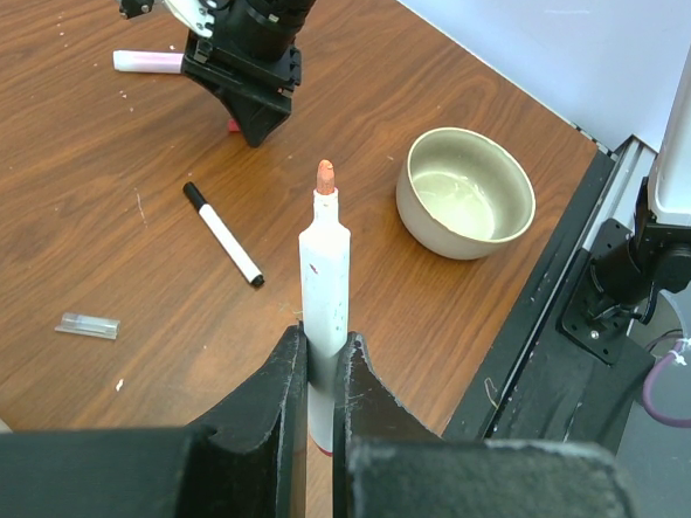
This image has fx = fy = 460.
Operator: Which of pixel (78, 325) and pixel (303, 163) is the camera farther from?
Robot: Pixel (303, 163).
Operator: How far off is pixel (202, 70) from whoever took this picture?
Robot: Approximately 14.9 in.
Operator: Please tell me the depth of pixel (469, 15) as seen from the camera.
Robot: Approximately 28.2 in.
